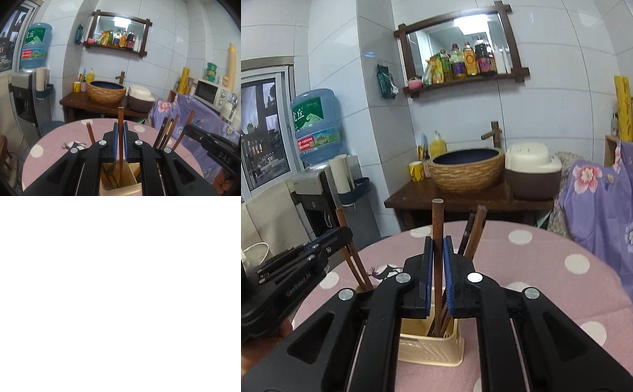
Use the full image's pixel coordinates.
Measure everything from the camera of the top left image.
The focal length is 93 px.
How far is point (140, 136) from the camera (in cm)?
47.7
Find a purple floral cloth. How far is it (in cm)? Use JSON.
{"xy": [195, 114], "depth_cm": 68.8}
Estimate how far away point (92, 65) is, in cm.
102.7
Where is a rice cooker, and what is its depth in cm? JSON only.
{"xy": [140, 98], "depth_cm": 69.7}
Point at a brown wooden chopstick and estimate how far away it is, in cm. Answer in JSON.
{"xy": [120, 120], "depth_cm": 11.6}
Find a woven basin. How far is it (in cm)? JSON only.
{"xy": [106, 92], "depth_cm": 71.7}
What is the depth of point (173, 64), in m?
1.090
